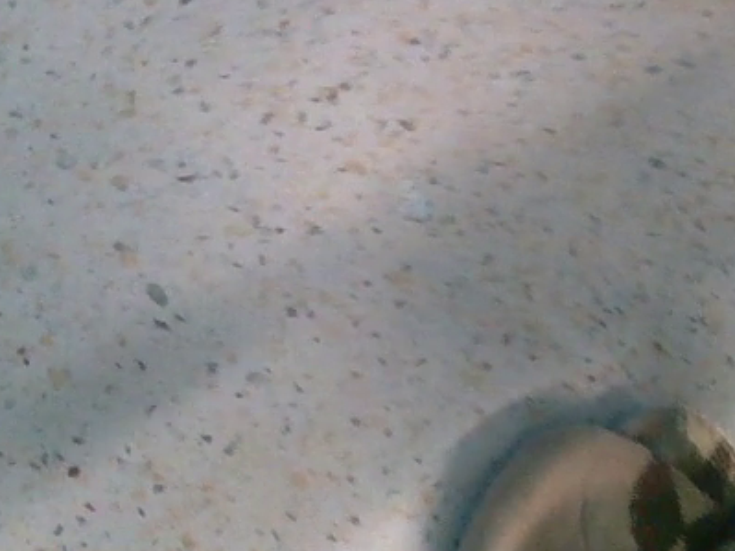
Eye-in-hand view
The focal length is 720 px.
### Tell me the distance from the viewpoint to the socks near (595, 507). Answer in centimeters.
Approximately 16.7 centimeters.

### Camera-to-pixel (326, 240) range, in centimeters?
It's roughly 17.2 centimeters from the lens.

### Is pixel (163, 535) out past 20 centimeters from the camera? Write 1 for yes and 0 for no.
0

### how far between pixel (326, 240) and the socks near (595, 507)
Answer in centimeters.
It's about 9.2 centimeters.

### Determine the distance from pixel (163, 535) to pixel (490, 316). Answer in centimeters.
Best guess: 9.3 centimeters.

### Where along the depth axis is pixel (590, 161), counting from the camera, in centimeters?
The depth is 19.2 centimeters.

